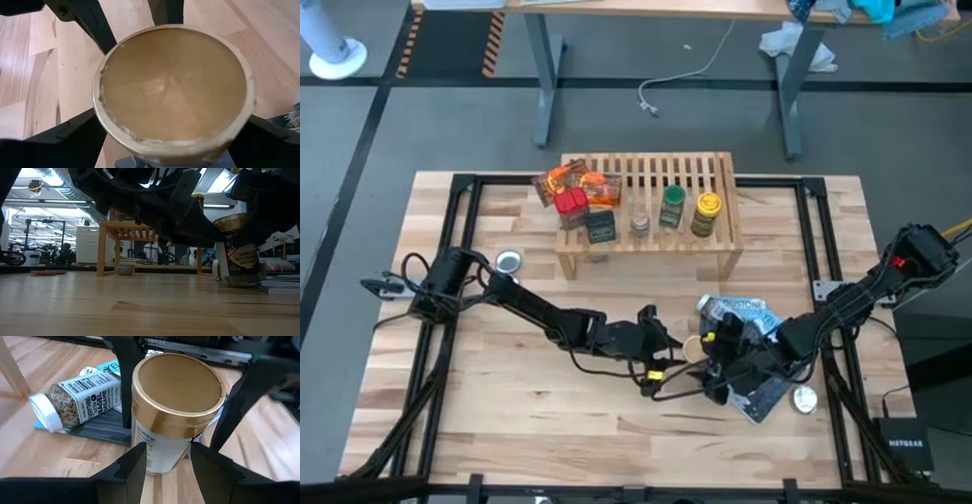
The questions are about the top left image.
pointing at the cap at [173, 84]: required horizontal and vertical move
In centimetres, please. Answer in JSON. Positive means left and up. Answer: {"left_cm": -0.3, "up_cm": 2.8}
